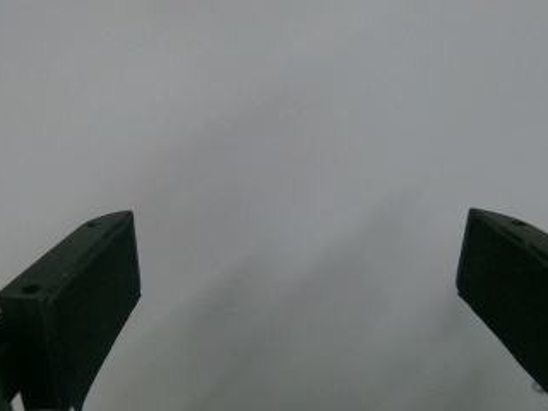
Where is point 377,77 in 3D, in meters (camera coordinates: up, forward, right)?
(0.057, 0.167, 0.046)

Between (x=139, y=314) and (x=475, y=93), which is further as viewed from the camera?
(x=475, y=93)

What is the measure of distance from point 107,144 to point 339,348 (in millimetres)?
130

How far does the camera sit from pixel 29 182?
0.160 metres

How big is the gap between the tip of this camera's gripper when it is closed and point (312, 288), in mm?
27

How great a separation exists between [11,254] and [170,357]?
81 millimetres

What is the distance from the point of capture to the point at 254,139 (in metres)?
0.158

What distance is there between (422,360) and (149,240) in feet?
0.338

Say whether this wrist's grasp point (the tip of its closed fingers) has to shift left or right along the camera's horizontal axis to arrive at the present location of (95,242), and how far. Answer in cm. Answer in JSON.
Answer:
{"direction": "left", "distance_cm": 4.2}

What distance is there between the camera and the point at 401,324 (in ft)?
0.396

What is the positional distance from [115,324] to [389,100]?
0.448 feet

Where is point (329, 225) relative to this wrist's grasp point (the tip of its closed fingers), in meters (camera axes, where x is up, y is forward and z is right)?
(0.000, 0.024, 0.015)

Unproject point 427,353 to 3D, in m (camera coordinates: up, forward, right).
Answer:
(-0.046, 0.116, 0.047)

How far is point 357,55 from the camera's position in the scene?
0.174 meters

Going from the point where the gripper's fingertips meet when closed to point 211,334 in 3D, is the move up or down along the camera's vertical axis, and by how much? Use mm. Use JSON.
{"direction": "down", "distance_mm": 36}

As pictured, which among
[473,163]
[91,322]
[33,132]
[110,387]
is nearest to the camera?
[91,322]

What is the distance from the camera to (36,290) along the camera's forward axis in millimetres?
62

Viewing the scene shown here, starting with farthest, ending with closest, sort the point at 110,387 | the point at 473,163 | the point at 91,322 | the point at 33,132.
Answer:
the point at 33,132 > the point at 473,163 > the point at 110,387 > the point at 91,322

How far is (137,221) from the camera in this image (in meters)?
0.146

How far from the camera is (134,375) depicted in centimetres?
12.0

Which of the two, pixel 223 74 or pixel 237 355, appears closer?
pixel 237 355

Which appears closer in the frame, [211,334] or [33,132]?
[211,334]

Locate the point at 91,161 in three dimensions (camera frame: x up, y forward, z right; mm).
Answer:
(19, 161, -81)

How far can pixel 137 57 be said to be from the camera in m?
0.188

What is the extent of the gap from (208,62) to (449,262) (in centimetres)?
13.9

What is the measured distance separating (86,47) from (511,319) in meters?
0.220

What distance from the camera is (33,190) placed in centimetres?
15.7
